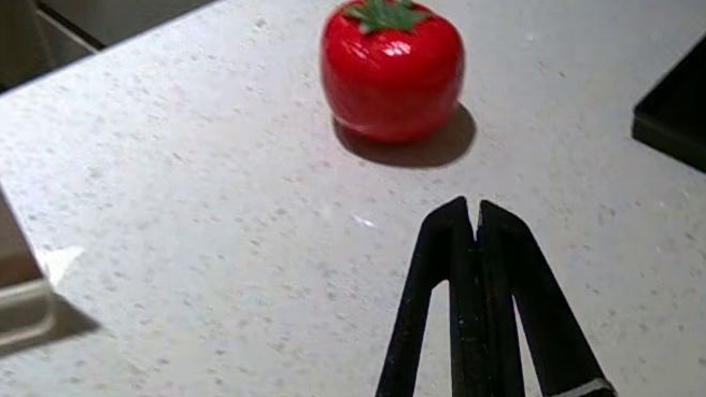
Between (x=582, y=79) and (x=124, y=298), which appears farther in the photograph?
(x=582, y=79)

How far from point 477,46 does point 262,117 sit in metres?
0.153

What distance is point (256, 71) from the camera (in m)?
0.435

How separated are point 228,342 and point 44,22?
1.122 metres

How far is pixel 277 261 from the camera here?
327mm

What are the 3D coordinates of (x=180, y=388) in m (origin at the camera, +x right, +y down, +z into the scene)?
(-0.068, 0.076, 0.279)

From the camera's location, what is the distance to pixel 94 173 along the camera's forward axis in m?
0.370

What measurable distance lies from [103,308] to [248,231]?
7.3 cm

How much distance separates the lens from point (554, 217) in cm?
34.8

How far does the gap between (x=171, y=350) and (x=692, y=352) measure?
22.2cm

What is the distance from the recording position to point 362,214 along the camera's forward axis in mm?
349

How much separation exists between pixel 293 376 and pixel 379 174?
5.02 inches

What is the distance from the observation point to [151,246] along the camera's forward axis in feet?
1.095

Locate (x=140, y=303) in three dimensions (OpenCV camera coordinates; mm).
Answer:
(-91, 46, 310)

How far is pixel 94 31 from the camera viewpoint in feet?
3.702

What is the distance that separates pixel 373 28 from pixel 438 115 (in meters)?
0.054

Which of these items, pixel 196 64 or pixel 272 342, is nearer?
pixel 272 342

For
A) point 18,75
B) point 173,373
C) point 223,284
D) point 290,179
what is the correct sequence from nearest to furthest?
point 173,373, point 223,284, point 290,179, point 18,75

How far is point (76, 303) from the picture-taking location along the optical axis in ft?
1.016

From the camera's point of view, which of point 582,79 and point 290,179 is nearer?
point 290,179

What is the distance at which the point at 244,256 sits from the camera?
0.329m

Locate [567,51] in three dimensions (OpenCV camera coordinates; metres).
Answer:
(0.141, -0.096, 0.458)

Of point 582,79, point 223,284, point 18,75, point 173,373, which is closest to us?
point 173,373
